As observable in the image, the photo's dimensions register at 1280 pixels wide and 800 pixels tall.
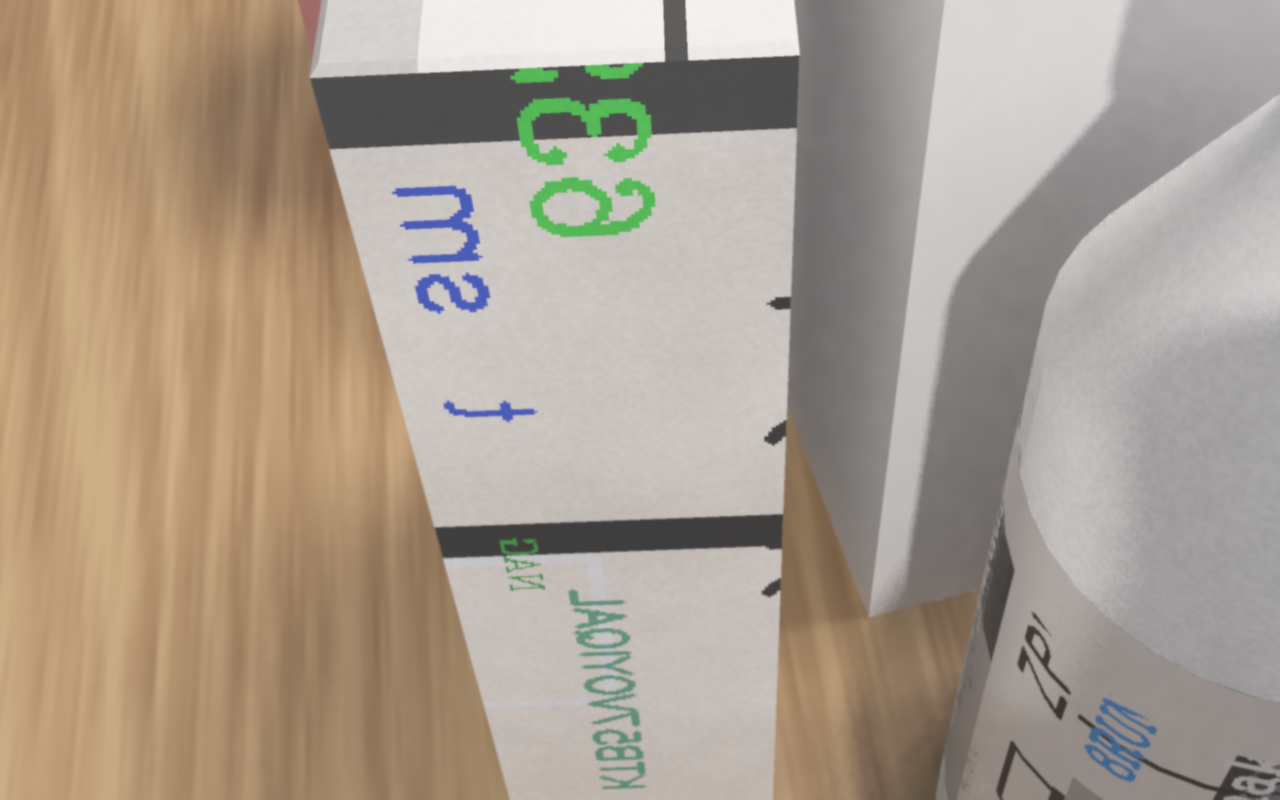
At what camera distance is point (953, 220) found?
217mm

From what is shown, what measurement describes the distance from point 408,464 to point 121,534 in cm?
5.6

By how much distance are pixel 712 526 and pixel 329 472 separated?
14.9 cm

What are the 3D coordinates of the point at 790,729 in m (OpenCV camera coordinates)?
(0.026, 0.057, 0.286)

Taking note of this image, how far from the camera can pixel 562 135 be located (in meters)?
0.141

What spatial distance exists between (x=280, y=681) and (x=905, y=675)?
0.111 m

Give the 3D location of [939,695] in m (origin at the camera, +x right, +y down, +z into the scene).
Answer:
(0.052, 0.051, 0.288)

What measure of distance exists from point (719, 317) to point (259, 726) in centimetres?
16.3

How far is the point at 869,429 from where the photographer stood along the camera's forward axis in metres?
0.266

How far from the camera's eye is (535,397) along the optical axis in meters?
0.171

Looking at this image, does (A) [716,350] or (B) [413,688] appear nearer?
(A) [716,350]

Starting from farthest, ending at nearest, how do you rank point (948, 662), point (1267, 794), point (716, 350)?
1. point (948, 662)
2. point (1267, 794)
3. point (716, 350)

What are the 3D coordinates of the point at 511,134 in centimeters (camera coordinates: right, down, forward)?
(-1.1, -2.3, 14.1)

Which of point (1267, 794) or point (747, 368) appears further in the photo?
point (1267, 794)

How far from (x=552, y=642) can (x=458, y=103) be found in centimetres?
9.3

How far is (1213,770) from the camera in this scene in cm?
18.7

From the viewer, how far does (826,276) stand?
0.887ft

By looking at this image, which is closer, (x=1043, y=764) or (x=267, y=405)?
(x=1043, y=764)

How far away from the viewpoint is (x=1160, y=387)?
16.1cm

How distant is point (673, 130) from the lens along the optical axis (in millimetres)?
141

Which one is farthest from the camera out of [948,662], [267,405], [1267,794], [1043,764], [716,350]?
[267,405]

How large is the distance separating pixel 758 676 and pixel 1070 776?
0.137 feet

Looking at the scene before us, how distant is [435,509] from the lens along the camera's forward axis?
188 mm
